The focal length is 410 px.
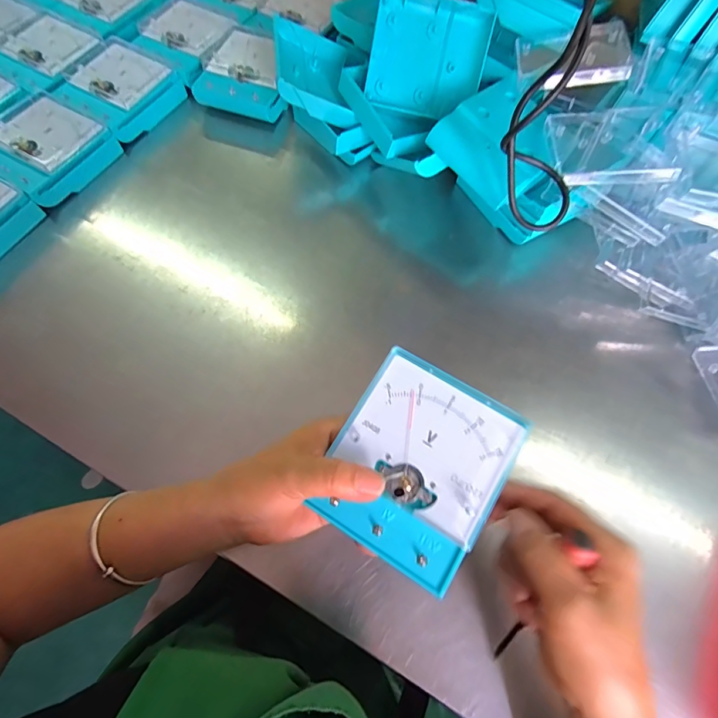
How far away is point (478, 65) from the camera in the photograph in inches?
16.42

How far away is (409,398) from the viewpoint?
260mm

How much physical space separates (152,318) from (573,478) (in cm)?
40.7

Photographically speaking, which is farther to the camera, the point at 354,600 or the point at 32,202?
the point at 32,202

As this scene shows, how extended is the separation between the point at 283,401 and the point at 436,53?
15.24 inches

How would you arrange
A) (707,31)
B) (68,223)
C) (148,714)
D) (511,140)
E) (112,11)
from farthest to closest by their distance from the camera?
(112,11)
(68,223)
(707,31)
(511,140)
(148,714)

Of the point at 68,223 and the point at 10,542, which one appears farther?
the point at 68,223

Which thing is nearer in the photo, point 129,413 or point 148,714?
point 148,714

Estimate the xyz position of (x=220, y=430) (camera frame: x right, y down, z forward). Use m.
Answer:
(-0.126, 0.065, 0.372)

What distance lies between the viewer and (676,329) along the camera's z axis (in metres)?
0.398

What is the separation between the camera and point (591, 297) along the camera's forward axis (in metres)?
0.417

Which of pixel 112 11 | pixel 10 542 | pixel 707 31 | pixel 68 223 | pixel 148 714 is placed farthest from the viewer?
pixel 112 11

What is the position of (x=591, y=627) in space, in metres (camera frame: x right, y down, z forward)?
(0.115, 0.133, 0.203)

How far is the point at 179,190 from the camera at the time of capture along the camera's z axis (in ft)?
1.533

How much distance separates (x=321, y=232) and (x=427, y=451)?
285 millimetres

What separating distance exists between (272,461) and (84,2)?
0.674 meters

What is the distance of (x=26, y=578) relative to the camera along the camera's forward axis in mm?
254

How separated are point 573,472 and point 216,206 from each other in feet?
1.458

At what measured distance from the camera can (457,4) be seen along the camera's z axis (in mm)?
404

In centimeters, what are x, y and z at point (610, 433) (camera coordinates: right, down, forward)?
(22.1, 6.5, 36.0)

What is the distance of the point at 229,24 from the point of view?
51.9 centimetres

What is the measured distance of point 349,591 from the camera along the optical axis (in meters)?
0.313

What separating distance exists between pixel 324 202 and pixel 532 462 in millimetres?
347
